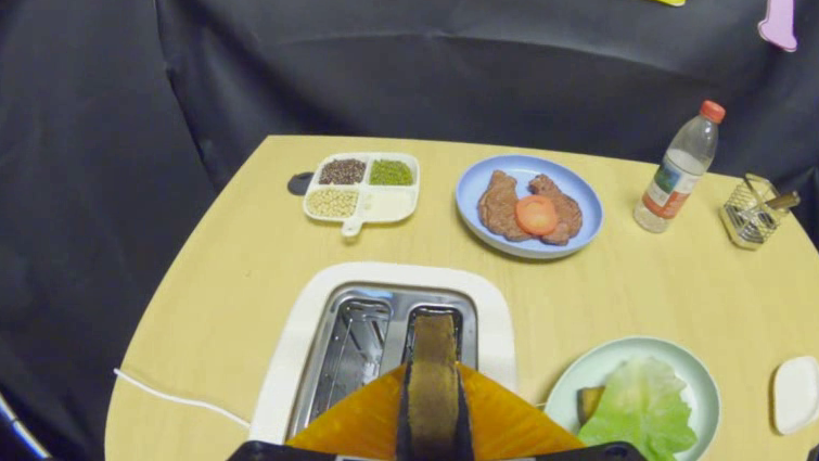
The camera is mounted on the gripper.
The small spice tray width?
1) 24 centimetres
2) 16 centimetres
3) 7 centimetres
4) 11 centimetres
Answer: 2
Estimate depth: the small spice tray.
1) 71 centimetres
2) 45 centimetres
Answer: 2
